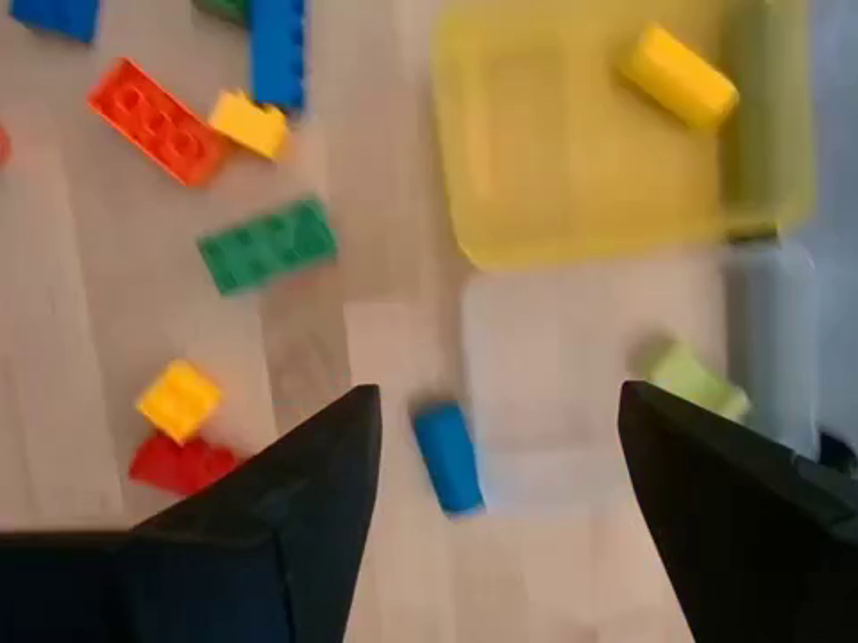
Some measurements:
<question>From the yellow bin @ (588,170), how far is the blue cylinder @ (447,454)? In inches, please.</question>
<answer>7.3</answer>
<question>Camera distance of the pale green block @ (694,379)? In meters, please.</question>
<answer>0.345</answer>
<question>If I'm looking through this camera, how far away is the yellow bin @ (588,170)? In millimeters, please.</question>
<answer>344</answer>
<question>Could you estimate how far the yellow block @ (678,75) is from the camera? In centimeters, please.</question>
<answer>31.5</answer>
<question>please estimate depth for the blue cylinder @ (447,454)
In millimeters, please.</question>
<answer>330</answer>
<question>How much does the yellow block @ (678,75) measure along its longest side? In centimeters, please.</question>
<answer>6.7</answer>
